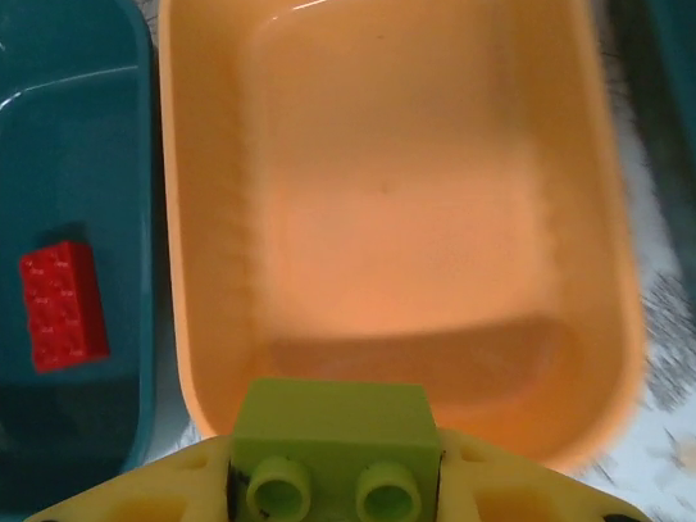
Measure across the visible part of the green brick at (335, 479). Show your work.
True size ≈ 3.0 cm
Opposite edges: (232, 479), (439, 479)
Size in pixels = 439 − 232 = 207 px
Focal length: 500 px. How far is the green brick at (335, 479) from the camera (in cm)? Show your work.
Depth = focal length × true size / size in pixels = 500 × 3.0 / 207 = 7.2 cm
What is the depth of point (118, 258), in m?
0.275
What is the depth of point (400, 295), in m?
0.237
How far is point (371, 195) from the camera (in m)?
0.245
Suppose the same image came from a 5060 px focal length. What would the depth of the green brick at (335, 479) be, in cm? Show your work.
Depth = focal length × true size / size in pixels = 5060 × 3.0 / 207 = 73.3 cm
